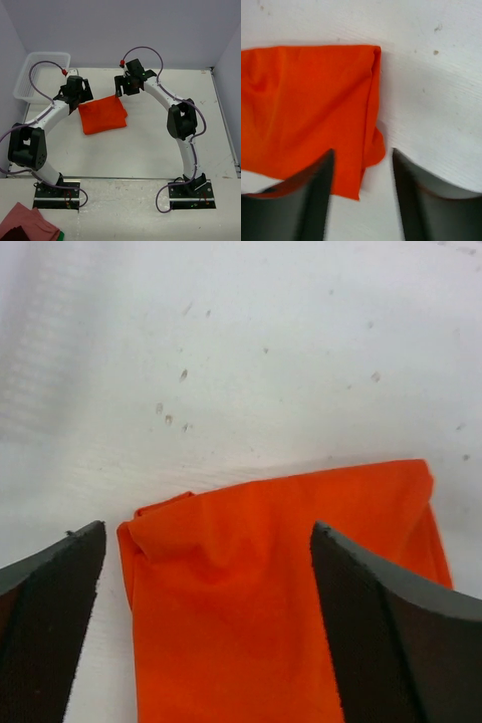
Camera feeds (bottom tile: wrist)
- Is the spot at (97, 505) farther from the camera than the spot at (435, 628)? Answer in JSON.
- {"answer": true}
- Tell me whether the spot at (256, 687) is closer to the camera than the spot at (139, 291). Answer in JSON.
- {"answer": true}
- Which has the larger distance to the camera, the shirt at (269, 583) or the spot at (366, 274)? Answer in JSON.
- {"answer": "spot at (366, 274)"}
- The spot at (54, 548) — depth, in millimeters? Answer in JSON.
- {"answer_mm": 117}
